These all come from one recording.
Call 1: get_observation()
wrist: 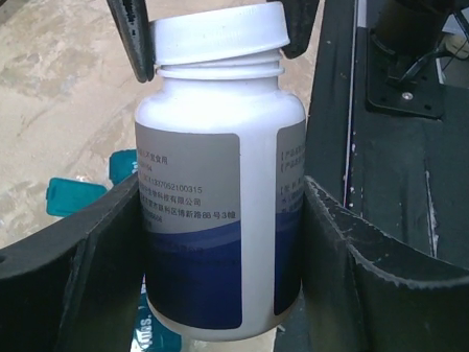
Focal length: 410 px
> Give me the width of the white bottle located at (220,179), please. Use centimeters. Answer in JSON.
{"estimate_cm": 4.6}
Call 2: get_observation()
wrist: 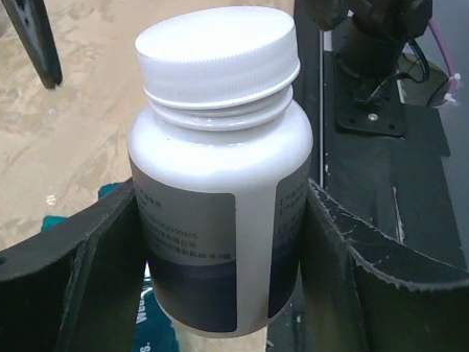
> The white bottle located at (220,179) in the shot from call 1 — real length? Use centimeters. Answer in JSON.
{"estimate_cm": 8.8}
